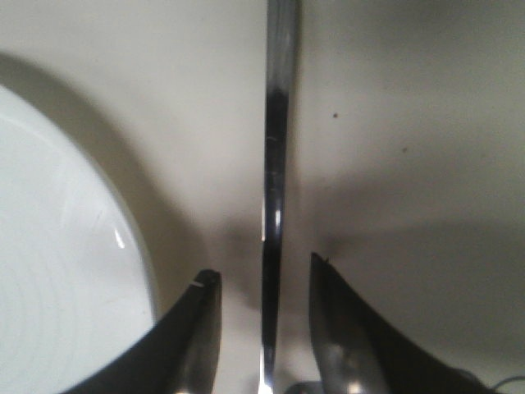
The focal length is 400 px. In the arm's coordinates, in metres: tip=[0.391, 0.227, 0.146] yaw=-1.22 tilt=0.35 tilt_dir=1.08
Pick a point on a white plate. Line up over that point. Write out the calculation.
White plate: at (75, 297)
Going straight down, the gripper lands at: (285, 274)
Offset right in the image ~ -0.077 m
Offset up in the image ~ -0.010 m
Image right, in the arm's axes = (cos(yaw), sin(yaw)) = (cos(-1.22), sin(-1.22)) = (0.344, -0.939)
Image up, in the arm's axes = (-sin(yaw), cos(yaw)) = (0.939, 0.344)
Move = offset right * image right + offset up * image up = -0.077 * (0.344, -0.939) + (-0.010) * (0.939, 0.344) = (-0.036, 0.069) m
Target = tip + move = (0.391, 0.227) + (-0.036, 0.069) = (0.355, 0.296) m
Distance to move = sqrt((-0.036)**2 + 0.069**2) = 0.078 m
Lined up before the move (within 0.02 m)? 0.078 >= 0.02, so no
